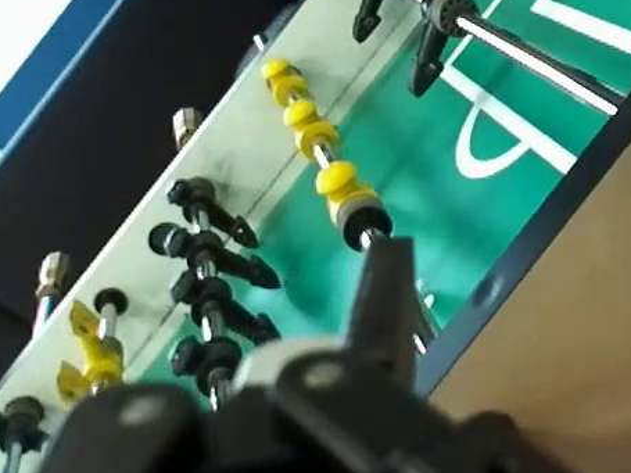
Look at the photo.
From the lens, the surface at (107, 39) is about 226.3 cm away.
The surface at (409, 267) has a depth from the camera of 14.8 cm.
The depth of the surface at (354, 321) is 13.3 cm.
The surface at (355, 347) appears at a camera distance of 12.9 cm.
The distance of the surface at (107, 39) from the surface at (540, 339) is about 198.0 cm.
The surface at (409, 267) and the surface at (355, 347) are 2.3 cm apart.
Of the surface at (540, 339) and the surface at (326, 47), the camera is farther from the surface at (326, 47).
